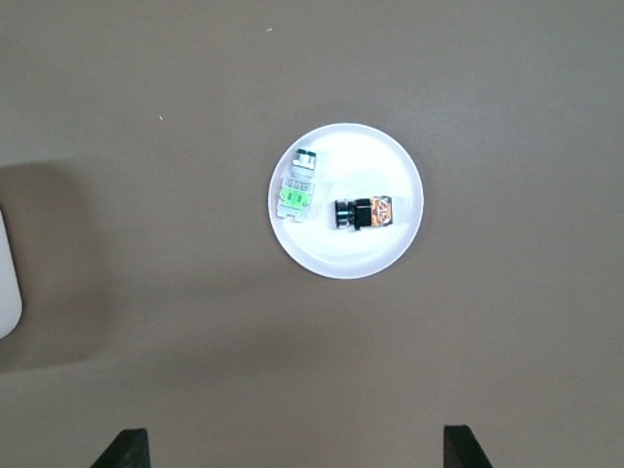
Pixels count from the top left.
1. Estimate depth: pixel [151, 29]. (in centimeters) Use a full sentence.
The distance from the camera to pixel [151, 29] is 61 cm.
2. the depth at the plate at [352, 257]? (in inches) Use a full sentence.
The depth of the plate at [352, 257] is 24 in.
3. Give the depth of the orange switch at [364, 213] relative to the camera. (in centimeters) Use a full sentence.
The orange switch at [364, 213] has a depth from the camera of 59 cm.
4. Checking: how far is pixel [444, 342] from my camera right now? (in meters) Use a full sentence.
The distance between the lens and pixel [444, 342] is 0.62 m.
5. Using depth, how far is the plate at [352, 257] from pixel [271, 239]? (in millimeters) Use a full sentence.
The distance from the plate at [352, 257] to pixel [271, 239] is 103 mm.
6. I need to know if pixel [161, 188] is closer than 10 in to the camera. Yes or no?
no
